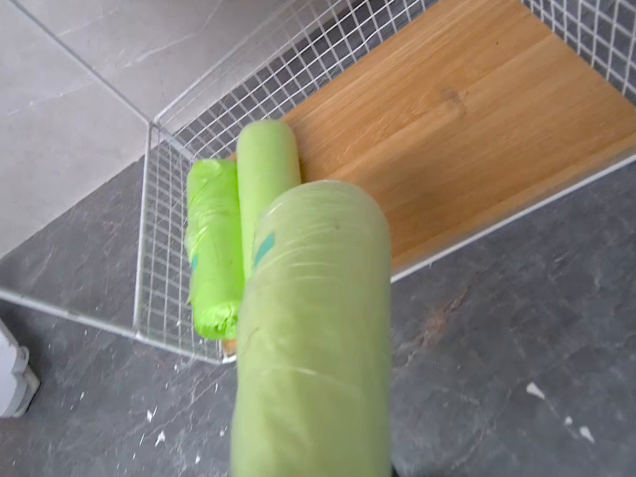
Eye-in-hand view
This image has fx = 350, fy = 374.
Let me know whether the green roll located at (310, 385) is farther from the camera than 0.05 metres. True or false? true
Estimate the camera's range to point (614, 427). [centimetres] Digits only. 14.8
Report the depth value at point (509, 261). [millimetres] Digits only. 199
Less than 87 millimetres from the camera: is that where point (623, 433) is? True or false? false
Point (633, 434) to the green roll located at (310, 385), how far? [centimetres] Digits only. 15.9
